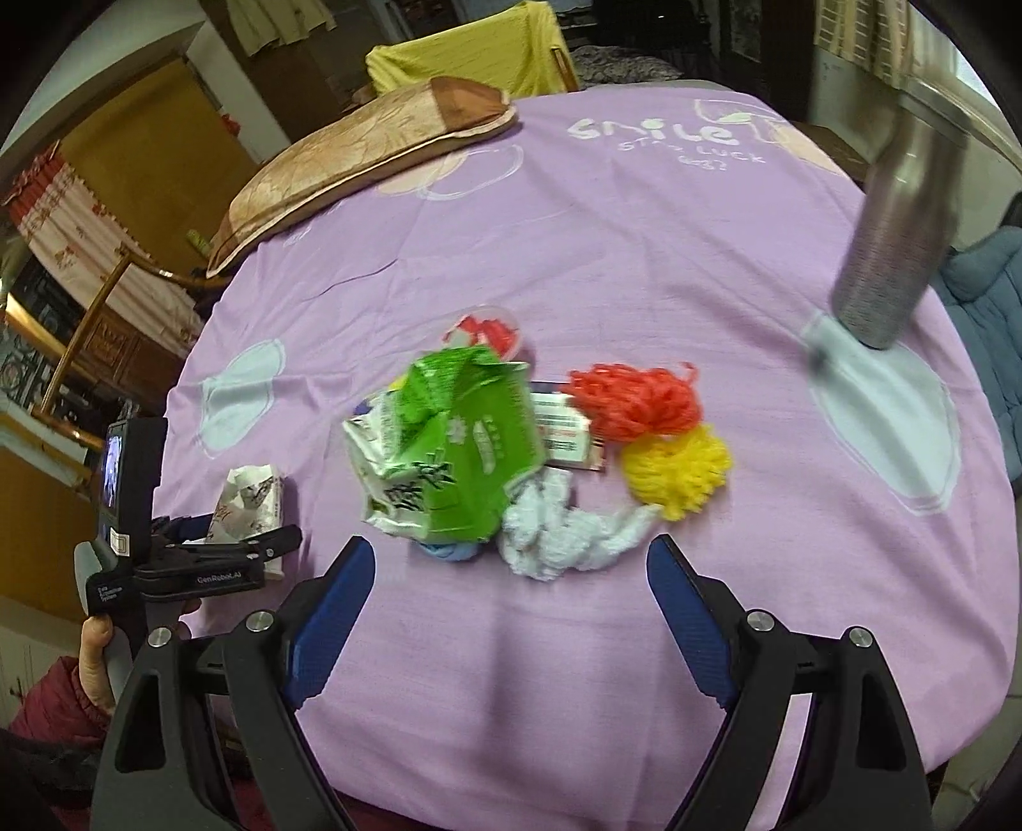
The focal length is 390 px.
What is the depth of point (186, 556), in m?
0.150
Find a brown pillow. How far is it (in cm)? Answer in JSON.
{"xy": [358, 160], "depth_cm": 46.2}
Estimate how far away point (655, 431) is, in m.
0.171
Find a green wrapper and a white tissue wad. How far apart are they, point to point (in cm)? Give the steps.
Green wrapper: at (454, 448), depth ≈ 16.3 cm
White tissue wad: at (563, 531), depth ≈ 18.2 cm
Gap in the image plane ≈ 6.2 cm
Depth gap = 18.2 - 16.3 = 1.9 cm
Total distance = sqrt(gap in the image plane^2 + depth gap^2) = sqrt(6.2^2 + 1.9^2) = 6.5 cm
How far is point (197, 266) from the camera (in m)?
1.355
